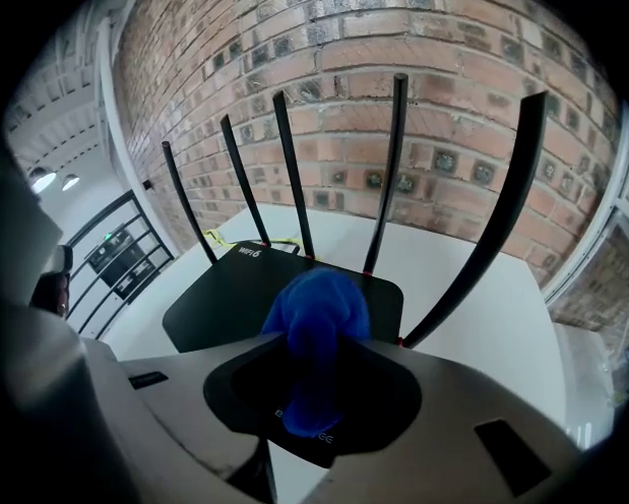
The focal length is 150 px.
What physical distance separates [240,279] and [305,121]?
33.3 cm

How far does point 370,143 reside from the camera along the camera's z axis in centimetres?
24.8

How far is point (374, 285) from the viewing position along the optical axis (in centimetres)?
15.9

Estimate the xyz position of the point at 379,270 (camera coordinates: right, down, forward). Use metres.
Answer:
(0.105, 0.030, 0.235)

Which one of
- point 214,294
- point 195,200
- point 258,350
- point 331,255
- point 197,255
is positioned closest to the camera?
point 258,350

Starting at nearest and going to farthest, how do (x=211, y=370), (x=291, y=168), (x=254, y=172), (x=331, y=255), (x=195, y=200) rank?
(x=211, y=370) < (x=291, y=168) < (x=331, y=255) < (x=254, y=172) < (x=195, y=200)

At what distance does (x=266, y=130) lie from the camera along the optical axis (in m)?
0.313

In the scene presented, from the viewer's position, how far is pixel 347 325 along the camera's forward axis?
96mm

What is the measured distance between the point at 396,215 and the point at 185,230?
4.814 feet

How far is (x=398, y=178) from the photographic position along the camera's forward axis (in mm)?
265

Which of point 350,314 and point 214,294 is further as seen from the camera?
point 214,294

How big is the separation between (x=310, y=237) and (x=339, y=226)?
15.6 centimetres

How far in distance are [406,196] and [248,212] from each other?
425mm

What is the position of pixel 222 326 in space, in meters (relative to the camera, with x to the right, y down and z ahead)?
(-0.096, 0.078, 0.136)

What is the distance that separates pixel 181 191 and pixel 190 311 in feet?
0.488

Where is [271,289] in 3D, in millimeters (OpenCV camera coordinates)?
(-49, 42, 169)

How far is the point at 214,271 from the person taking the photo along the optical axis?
197mm

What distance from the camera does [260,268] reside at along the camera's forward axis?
0.194 m

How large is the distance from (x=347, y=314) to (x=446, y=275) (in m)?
0.228

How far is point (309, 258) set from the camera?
200 mm

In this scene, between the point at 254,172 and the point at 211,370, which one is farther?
the point at 254,172

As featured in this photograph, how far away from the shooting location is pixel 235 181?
47.0 centimetres
